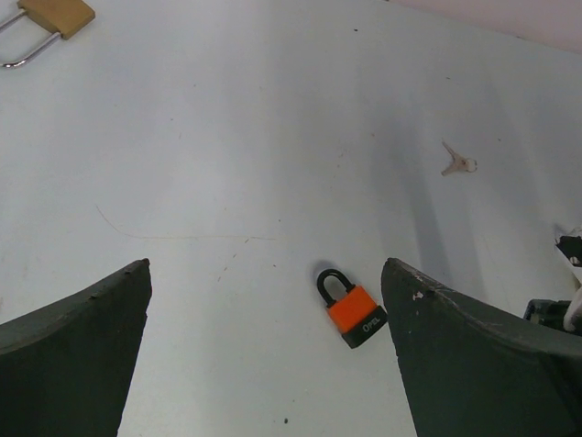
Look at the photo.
So how long's the orange padlock seen at (359, 317)? Roughly is fine. Use a full sentence.
Measured end to end, the orange padlock seen at (359, 317) is approximately 7 centimeters.
How wide do my fingers need to spread to hold the orange padlock seen at (359, 317)? Roughly is fine. Use a full sentence.
The orange padlock seen at (359, 317) is roughly 4 centimeters across.
Based on this photo, what's the distance between the orange padlock seen at (359, 317) and the brass padlock seen at (60, 25)? Roughly is fine. Use a full sentence.
The segment joining the orange padlock seen at (359, 317) and the brass padlock seen at (60, 25) has a length of 41 centimeters.
